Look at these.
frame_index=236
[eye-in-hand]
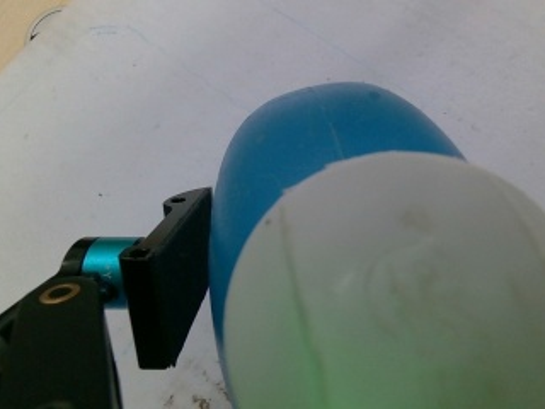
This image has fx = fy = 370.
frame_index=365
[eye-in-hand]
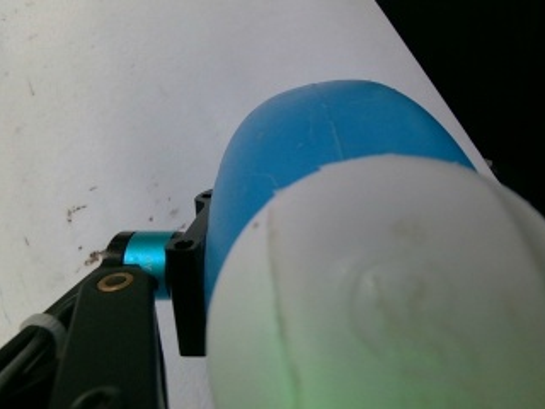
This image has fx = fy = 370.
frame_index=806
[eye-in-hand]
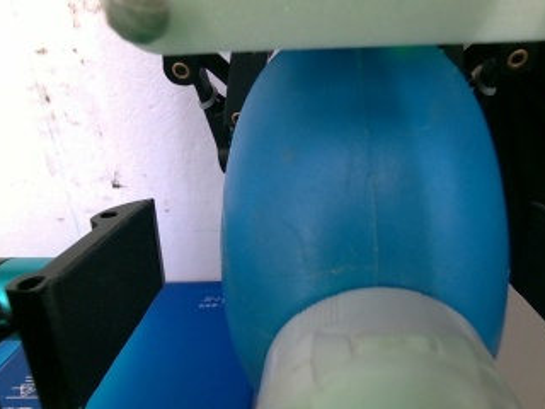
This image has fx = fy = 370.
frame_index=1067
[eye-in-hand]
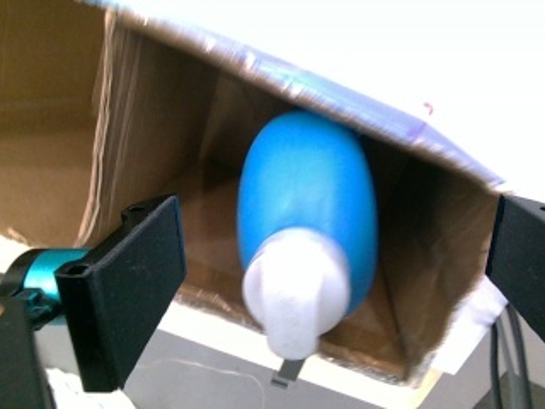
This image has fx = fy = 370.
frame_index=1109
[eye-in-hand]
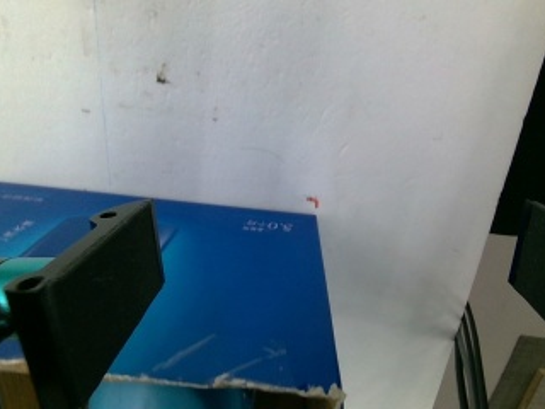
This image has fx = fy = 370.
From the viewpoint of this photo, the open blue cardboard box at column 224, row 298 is 179 mm away.
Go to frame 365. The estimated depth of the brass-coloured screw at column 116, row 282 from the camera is 90 mm.
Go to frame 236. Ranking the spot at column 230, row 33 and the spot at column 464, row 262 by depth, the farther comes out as the spot at column 230, row 33.
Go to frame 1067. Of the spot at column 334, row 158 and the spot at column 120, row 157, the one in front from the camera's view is the spot at column 334, row 158.
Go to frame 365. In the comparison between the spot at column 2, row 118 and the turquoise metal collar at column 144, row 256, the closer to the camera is the turquoise metal collar at column 144, row 256.
